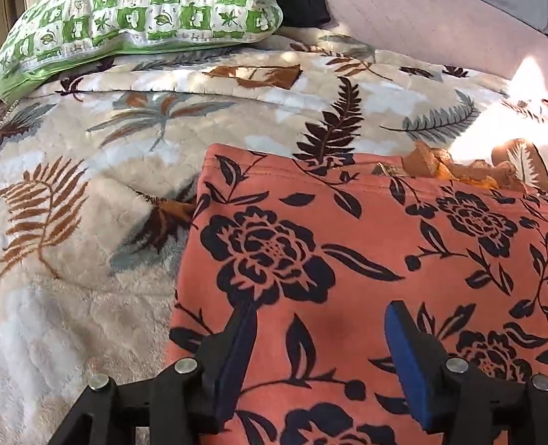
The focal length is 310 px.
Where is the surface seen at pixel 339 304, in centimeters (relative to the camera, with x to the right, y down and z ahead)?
(3.4, 4.4, 15.5)

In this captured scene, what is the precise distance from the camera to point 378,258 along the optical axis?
0.574 ft

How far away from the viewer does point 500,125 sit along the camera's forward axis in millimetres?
376

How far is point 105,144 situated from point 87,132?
0.052 metres

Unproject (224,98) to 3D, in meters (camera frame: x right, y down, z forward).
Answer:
(-0.063, -0.149, 0.341)

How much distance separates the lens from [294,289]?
16.0 centimetres

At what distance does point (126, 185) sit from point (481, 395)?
27.0 cm

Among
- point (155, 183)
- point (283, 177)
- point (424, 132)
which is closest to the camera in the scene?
point (283, 177)

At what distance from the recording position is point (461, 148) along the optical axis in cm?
32.1

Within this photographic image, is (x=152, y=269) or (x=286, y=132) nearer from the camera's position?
(x=152, y=269)

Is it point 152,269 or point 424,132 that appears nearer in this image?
point 152,269

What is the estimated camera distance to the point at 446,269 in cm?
17.1

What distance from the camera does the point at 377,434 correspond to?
0.368 ft

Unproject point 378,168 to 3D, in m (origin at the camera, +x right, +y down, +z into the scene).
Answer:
(0.089, -0.048, 0.249)

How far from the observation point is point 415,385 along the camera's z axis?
0.069 metres

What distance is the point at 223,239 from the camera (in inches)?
7.01

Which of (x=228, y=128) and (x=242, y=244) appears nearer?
(x=242, y=244)

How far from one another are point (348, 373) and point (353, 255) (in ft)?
0.233

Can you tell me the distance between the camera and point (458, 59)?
45.9 cm

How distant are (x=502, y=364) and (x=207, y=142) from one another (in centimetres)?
30.3

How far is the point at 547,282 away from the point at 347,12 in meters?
0.526

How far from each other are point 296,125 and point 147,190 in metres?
0.168

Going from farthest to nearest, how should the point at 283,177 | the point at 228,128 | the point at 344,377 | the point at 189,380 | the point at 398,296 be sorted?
the point at 228,128
the point at 283,177
the point at 398,296
the point at 344,377
the point at 189,380
